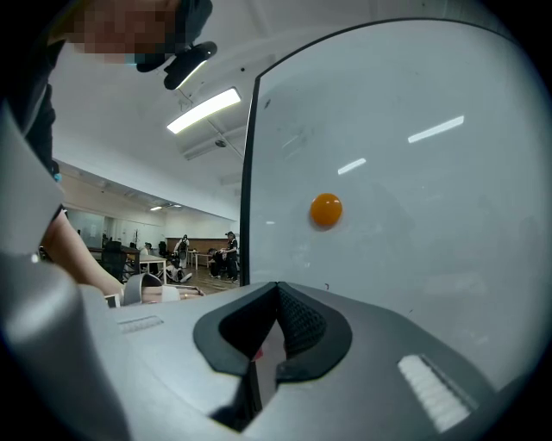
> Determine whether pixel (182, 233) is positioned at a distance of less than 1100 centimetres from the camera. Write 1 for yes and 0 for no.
1
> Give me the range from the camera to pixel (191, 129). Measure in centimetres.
About 214.6 centimetres.
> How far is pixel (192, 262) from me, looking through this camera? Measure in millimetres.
Roughly 4907 millimetres.
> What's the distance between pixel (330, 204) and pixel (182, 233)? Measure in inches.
roughly 245.5 inches
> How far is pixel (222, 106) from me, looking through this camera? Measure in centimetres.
Its depth is about 119.6 centimetres.
